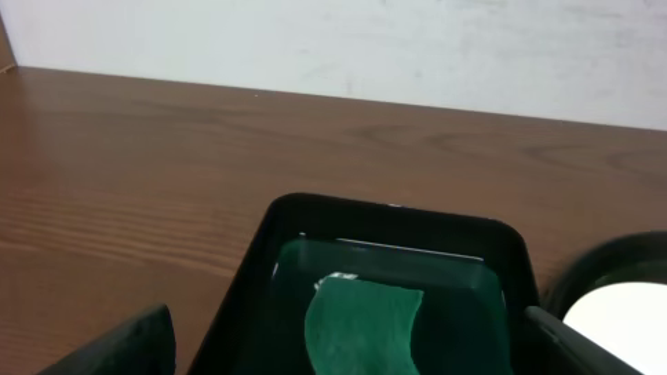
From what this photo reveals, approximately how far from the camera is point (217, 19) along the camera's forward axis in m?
0.563

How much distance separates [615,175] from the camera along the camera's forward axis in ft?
1.561

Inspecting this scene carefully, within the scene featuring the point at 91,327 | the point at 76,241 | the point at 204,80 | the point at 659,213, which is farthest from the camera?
the point at 204,80

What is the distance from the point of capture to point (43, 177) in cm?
43.0

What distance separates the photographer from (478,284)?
0.331 m

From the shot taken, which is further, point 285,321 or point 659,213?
point 659,213

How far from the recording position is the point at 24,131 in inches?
19.73

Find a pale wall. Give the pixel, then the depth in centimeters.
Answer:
[452,6], 51.7 centimeters

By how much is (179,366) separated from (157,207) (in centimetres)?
16.6

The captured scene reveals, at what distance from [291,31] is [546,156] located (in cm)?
34.3

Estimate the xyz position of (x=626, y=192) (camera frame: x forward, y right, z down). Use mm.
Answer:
(448, 301, 5)

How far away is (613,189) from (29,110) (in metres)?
0.670

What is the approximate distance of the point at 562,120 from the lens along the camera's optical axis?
583 millimetres

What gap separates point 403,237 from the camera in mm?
352

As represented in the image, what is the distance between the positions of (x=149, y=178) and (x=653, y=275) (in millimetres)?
444

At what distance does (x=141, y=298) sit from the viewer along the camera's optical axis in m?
0.315

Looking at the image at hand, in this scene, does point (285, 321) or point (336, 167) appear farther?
point (336, 167)

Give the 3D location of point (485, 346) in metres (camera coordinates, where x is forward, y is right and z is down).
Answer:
(0.288, 0.098, 0.102)
